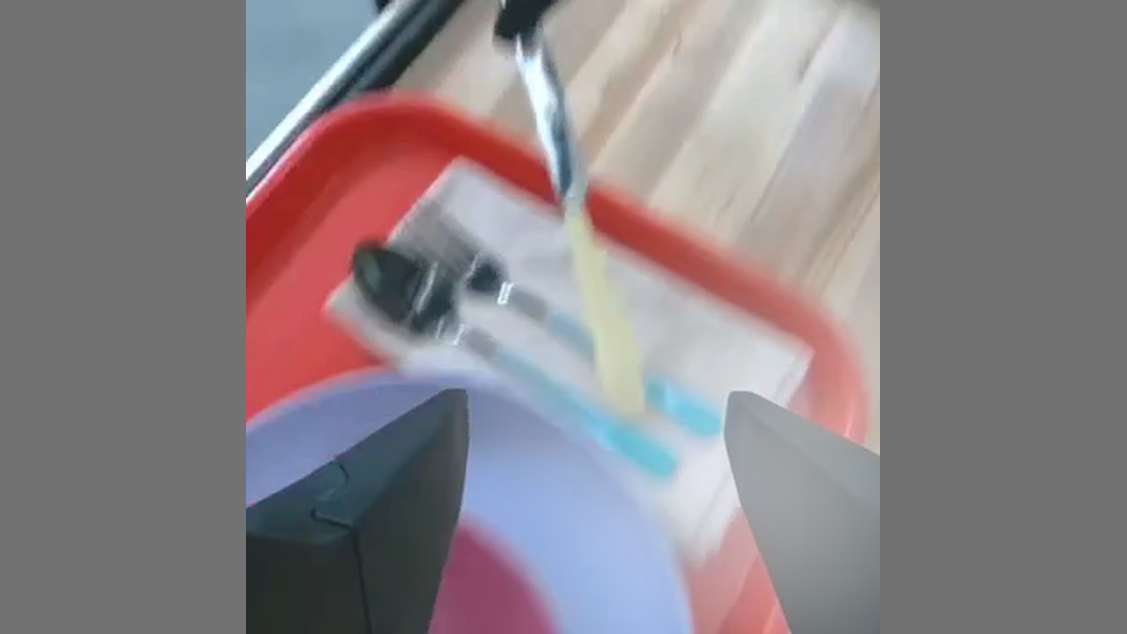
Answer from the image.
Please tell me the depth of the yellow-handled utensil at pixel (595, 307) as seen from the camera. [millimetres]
About 292 mm

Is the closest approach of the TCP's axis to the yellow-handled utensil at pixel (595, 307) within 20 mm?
No

